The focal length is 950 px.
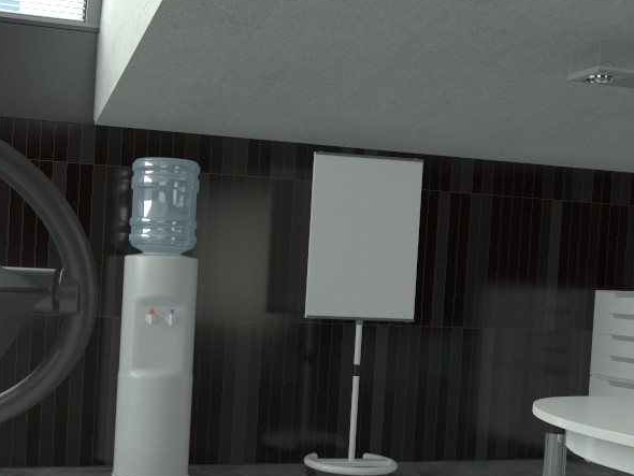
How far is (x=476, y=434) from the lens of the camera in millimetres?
6342

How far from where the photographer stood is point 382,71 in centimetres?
477

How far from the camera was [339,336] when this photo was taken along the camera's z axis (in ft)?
19.6

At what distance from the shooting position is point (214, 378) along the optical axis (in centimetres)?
567

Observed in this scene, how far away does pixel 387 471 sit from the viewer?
5415 mm

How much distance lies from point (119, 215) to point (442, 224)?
2.10 m

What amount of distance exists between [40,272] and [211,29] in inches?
157

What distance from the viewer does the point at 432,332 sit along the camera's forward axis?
20.4 ft

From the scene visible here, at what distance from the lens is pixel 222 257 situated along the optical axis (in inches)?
224

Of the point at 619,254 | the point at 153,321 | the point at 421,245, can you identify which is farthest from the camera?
the point at 619,254

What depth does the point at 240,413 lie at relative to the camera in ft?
18.8

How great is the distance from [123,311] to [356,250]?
140 centimetres

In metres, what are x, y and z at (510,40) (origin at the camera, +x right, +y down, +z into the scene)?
(0.86, -0.88, 4.44)

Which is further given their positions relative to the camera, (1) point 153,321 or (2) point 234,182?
(2) point 234,182

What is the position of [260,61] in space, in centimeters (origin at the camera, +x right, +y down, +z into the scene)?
(-27, -84, 459)

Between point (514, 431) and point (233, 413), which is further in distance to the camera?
point (514, 431)

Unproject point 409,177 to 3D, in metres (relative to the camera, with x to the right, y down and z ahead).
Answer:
(0.54, -0.35, 5.71)

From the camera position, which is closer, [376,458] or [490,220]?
[376,458]

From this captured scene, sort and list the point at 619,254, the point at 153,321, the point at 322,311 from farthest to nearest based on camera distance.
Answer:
the point at 619,254 > the point at 322,311 > the point at 153,321

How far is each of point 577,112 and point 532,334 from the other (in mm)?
1682

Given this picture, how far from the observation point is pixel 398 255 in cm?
567

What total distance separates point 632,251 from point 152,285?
3513 mm

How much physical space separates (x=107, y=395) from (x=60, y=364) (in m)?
5.26
